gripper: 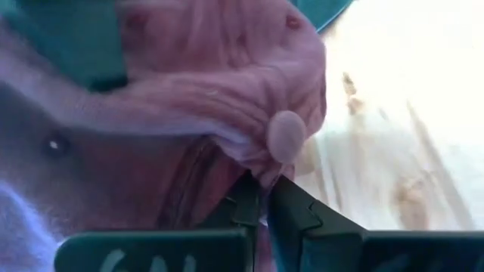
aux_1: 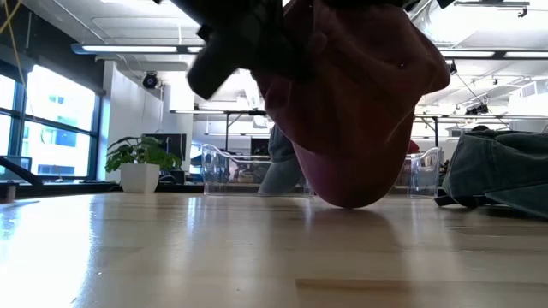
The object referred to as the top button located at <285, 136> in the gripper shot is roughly 0.02 metres long.
